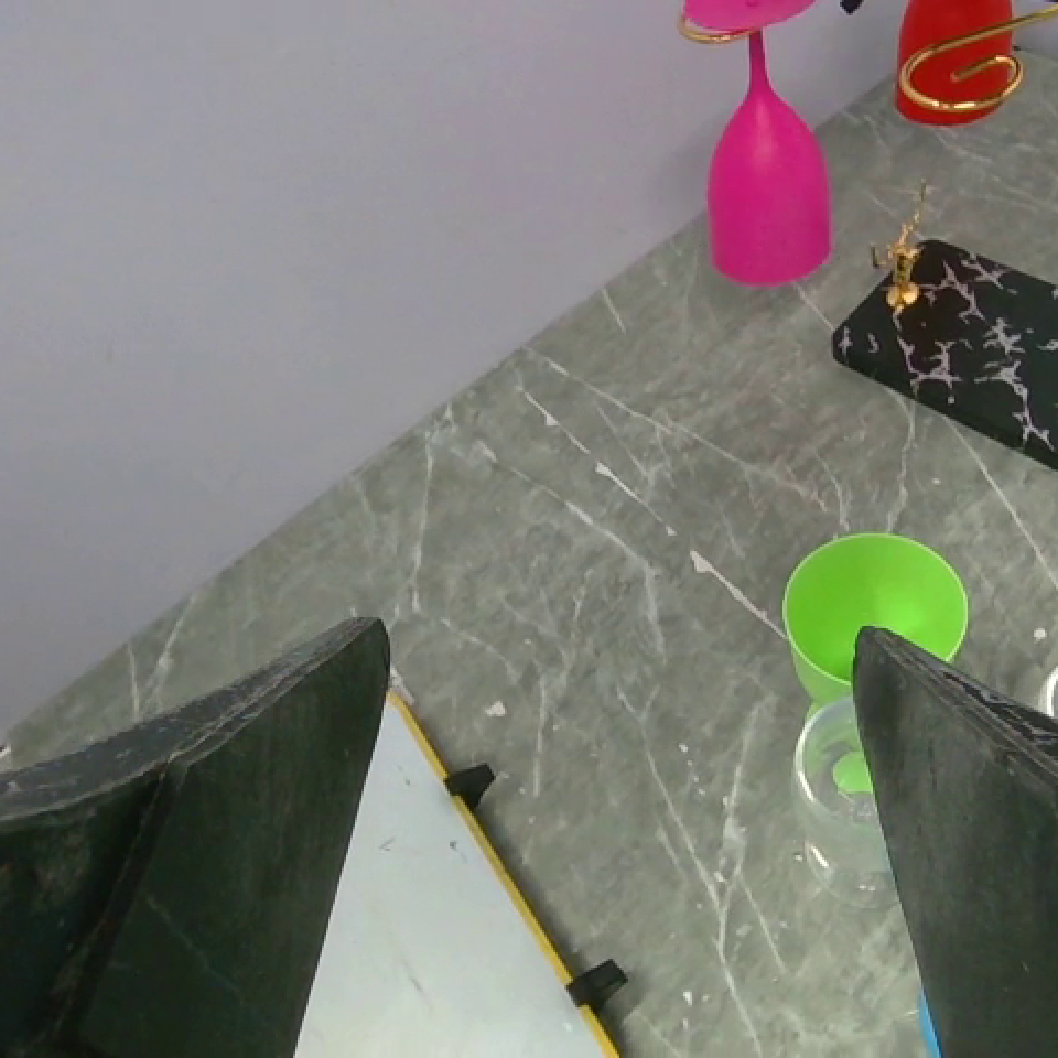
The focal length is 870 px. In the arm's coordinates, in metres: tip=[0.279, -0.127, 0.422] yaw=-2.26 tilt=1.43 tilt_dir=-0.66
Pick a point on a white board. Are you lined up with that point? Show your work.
White board: pixel (439, 964)
Spot straight below the gripper: (789, 944)
Error right in the picture ~ -0.186 m
Error up in the picture ~ -0.015 m
Picture right, in the arm's axes = (cos(yaw), sin(yaw)) = (cos(-2.26), sin(-2.26)) = (-0.636, -0.772)
Picture up, in the arm's axes = (-sin(yaw), cos(yaw)) = (0.772, -0.636)
Move = error right * picture right + error up * picture up = -0.186 * (-0.636, -0.772) + (-0.015) * (0.772, -0.636) = (0.107, 0.153) m
New position = tip + move = (0.279, -0.127) + (0.107, 0.153) = (0.386, 0.026) m
Distance to move = sqrt(0.107**2 + 0.153**2) = 0.187 m
Lined up (within 0.02 m)? 0.187 >= 0.02, so no
